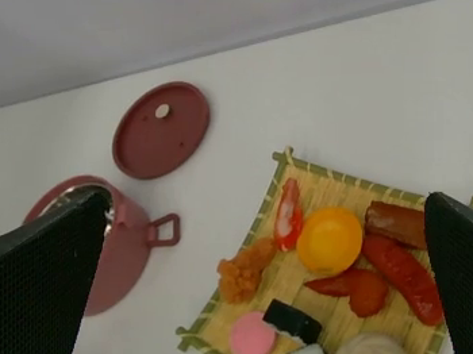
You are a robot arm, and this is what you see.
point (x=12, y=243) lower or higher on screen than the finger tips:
Lower
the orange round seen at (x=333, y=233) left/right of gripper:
Right
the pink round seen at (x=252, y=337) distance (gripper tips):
36 centimetres
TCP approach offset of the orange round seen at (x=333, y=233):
15 centimetres
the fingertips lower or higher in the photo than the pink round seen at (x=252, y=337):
Higher
